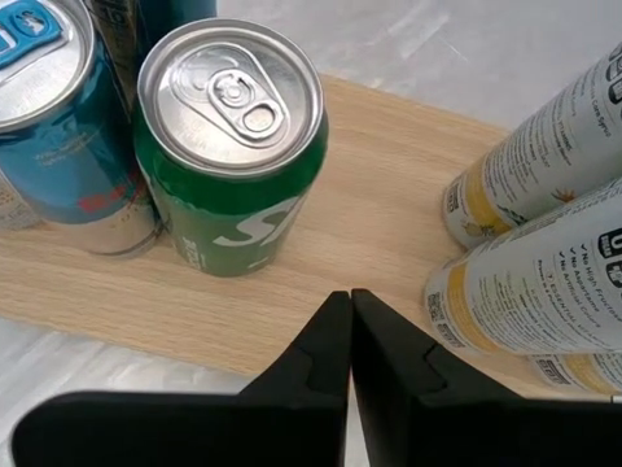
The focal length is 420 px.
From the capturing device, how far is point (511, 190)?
20.4 centimetres

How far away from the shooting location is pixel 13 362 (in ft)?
0.774

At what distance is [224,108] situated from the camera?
11.8cm

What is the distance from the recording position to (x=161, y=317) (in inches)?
8.47

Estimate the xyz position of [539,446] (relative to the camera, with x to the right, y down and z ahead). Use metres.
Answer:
(0.019, 0.018, 0.036)

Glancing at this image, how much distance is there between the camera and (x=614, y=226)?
0.400 ft

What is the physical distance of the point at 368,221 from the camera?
254mm

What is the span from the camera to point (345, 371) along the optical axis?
0.212 feet

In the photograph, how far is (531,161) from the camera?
0.186 metres

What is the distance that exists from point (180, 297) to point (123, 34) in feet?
0.421

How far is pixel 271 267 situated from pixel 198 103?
0.129m

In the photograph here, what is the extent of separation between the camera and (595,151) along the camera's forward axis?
0.528 feet

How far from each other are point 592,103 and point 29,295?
0.861 ft

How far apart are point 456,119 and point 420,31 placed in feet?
0.401

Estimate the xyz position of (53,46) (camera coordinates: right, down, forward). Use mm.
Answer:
(-66, -48, 105)

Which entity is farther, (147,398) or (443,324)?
(443,324)

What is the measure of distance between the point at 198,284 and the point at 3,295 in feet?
0.317

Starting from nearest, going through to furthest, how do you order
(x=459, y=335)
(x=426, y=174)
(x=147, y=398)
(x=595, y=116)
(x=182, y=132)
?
(x=147, y=398) < (x=182, y=132) < (x=595, y=116) < (x=459, y=335) < (x=426, y=174)

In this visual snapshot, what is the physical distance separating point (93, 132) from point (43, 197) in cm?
3.6

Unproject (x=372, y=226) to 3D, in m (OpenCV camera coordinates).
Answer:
(0.036, -0.004, 0.253)

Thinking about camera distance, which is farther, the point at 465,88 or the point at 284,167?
the point at 465,88

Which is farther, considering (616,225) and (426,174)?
(426,174)

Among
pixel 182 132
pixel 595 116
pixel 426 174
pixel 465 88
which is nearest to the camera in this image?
pixel 182 132
